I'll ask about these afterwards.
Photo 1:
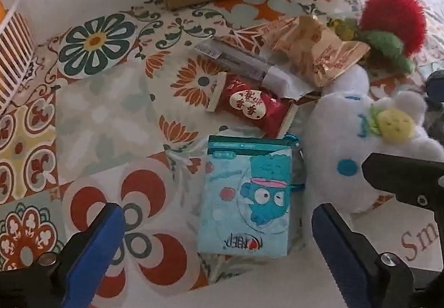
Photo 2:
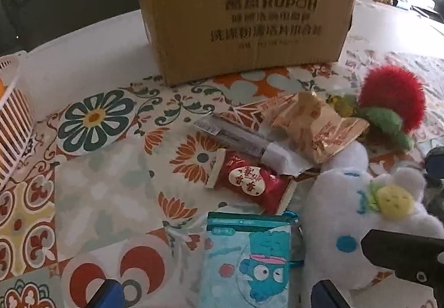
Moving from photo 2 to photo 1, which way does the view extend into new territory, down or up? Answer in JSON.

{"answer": "down"}

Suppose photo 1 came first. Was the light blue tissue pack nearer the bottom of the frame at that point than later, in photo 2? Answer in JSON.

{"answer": "no"}

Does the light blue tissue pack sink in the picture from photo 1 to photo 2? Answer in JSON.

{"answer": "yes"}

